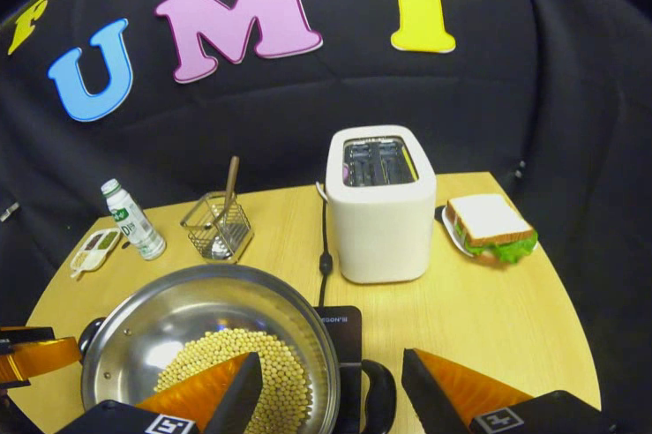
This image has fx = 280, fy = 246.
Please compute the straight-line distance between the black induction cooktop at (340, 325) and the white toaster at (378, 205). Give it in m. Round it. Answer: roughly 0.15 m
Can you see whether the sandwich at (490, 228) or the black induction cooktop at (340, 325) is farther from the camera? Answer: the sandwich
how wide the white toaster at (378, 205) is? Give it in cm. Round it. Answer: roughly 11 cm
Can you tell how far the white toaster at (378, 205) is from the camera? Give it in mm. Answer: roughly 274 mm
